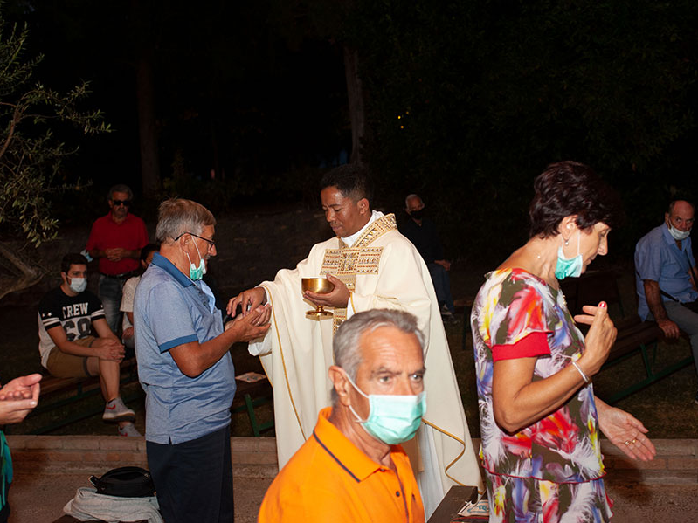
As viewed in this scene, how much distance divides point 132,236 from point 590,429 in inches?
261

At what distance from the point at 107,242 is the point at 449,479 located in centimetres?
527

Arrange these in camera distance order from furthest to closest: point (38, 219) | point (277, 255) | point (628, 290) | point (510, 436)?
point (277, 255) → point (628, 290) → point (38, 219) → point (510, 436)

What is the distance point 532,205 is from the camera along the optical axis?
2903 millimetres

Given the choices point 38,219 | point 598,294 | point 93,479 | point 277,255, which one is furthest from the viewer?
point 277,255

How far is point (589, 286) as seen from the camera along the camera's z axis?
9.54 m

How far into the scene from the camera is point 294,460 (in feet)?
7.03

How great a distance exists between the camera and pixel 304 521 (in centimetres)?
201

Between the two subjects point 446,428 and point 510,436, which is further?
point 446,428

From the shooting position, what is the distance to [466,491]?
11.3 ft

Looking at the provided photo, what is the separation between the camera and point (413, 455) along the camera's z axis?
4196 mm

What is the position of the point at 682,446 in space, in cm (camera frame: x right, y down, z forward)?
(228, 127, 536)

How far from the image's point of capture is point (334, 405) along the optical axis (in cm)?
230

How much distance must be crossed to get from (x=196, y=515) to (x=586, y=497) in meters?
1.76

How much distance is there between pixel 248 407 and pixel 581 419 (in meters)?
3.95

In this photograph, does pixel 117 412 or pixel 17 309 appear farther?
pixel 17 309

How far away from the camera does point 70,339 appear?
22.6 ft

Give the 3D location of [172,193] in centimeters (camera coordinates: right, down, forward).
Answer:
(-412, -159, 1816)

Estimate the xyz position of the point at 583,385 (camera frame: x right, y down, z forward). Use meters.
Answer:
(0.78, 0.41, 2.61)

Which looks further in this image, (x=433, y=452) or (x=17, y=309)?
(x=17, y=309)

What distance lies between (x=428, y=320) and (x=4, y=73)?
4155 millimetres

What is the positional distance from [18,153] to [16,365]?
3939 millimetres

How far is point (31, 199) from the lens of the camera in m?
6.22
